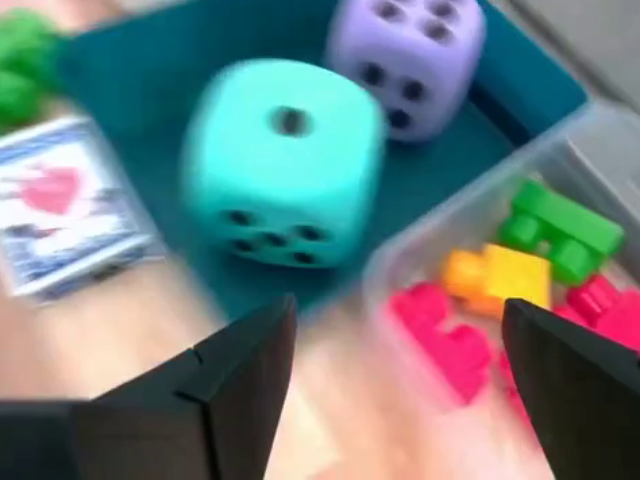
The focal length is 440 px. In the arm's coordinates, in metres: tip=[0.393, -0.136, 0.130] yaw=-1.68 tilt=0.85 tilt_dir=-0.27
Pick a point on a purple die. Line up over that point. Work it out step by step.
Purple die: pixel (405, 35)
Going straight down, the gripper lands at: (333, 392)
Offset right in the image ≈ 0.023 m
Offset up in the image ≈ 0.170 m
Image right, in the arm's axes = (cos(yaw), sin(yaw)) = (cos(-1.68), sin(-1.68)) = (-0.109, -0.994)
Image up, in the arm's axes = (-sin(yaw), cos(yaw)) = (0.994, -0.109)
Move = offset right · image right + offset up · image up = 0.023 · (-0.109, -0.994) + 0.170 · (0.994, -0.109) = (0.166, -0.041) m
Target = tip + move = (0.393, -0.136) + (0.166, -0.041) = (0.559, -0.177) m
Length of the move = √(0.166² + (-0.041)²) = 0.171 m
Already lined up (within 0.02 m)? 0.171 ≥ 0.02, so no
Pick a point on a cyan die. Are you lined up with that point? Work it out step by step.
Cyan die: pixel (288, 126)
Going straight down, the gripper lands at: (333, 392)
Offset right in the image ≈ -0.034 m
Offset up in the image ≈ 0.101 m
Image right, in the arm's axes = (cos(yaw), sin(yaw)) = (cos(-1.68), sin(-1.68)) = (-0.109, -0.994)
Image up, in the arm's axes = (-sin(yaw), cos(yaw)) = (0.994, -0.109)
Move = offset right · image right + offset up · image up = -0.034 · (-0.109, -0.994) + 0.101 · (0.994, -0.109) = (0.104, 0.023) m
Target = tip + move = (0.393, -0.136) + (0.104, 0.023) = (0.497, -0.113) m
Length of the move = √(0.104² + 0.023²) = 0.107 m
Lined up (within 0.02 m)? 0.107 ≥ 0.02, so no
